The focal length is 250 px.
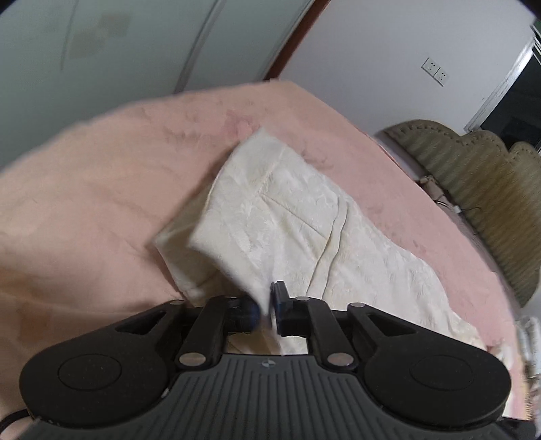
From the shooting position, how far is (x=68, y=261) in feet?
0.383

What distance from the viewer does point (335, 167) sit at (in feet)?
1.267

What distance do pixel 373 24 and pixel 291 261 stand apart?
1.611 metres

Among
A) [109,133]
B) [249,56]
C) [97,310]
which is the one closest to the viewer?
[97,310]

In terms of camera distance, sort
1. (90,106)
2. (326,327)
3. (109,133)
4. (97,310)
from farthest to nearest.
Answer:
(90,106), (109,133), (97,310), (326,327)

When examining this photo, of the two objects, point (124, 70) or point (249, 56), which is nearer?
point (124, 70)

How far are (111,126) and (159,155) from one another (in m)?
0.064

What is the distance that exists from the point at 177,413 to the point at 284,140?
34.0cm

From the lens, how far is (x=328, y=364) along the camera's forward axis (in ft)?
0.199

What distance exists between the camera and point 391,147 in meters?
1.382

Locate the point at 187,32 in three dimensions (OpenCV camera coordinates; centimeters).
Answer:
(-26.7, -64.6, 62.2)

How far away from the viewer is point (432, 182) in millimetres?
1252

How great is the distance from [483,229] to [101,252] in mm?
1982

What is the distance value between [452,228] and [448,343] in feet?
2.719

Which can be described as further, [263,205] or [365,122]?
[365,122]

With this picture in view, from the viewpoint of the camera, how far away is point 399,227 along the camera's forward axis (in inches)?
17.30

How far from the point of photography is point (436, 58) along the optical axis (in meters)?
0.988

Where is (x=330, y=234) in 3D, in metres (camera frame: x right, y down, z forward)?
(0.055, 0.006, 0.219)

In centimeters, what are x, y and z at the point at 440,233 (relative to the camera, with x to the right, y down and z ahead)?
(46.9, 1.3, 57.5)

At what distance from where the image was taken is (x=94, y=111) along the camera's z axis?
54.5 cm

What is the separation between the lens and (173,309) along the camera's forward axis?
3.47 inches

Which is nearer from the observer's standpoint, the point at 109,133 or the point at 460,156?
the point at 109,133

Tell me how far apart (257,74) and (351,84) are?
0.560m
